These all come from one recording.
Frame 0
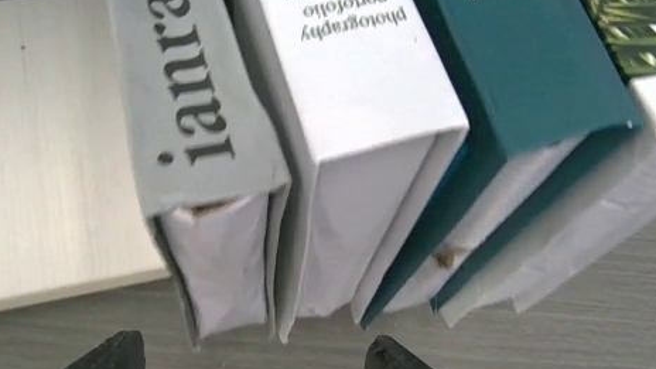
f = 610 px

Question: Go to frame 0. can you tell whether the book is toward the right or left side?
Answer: left

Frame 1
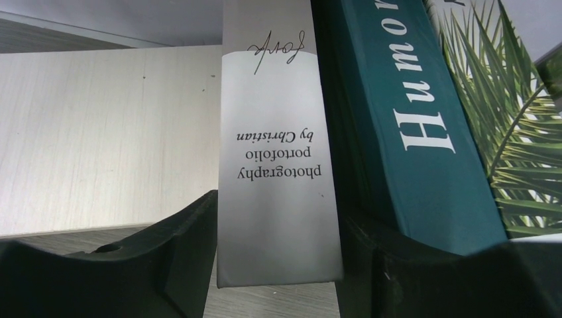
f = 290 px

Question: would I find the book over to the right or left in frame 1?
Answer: right

